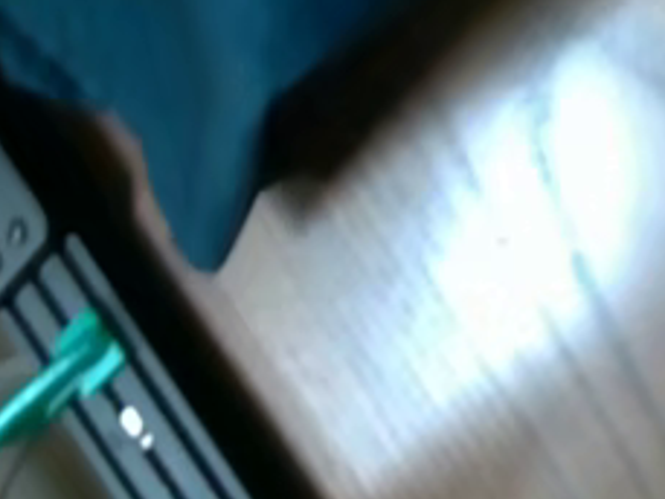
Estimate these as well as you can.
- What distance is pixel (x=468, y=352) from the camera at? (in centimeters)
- 27.5 centimeters
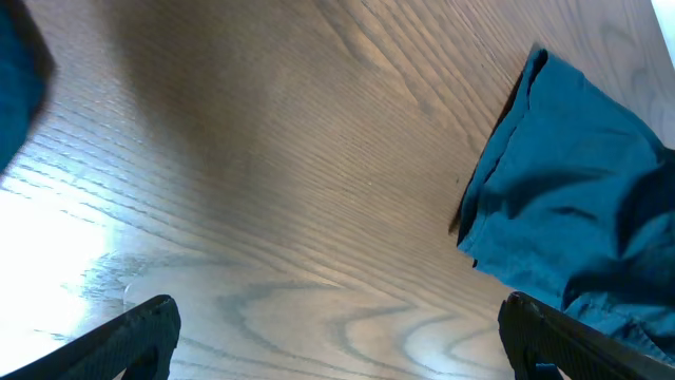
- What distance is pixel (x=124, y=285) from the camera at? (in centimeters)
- 22.3 centimeters
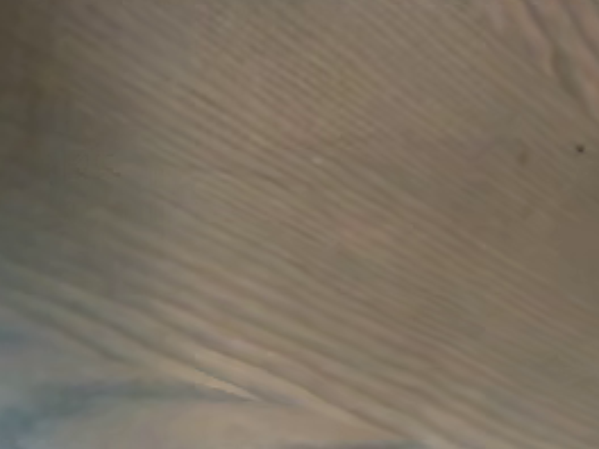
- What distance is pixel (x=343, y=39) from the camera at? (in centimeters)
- 28.3 centimeters
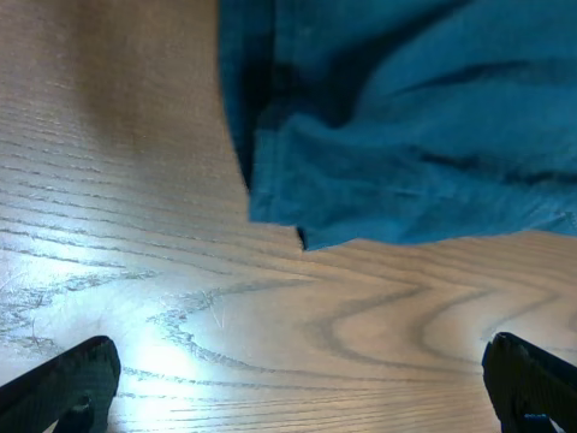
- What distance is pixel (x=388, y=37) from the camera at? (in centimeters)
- 25.3 centimeters
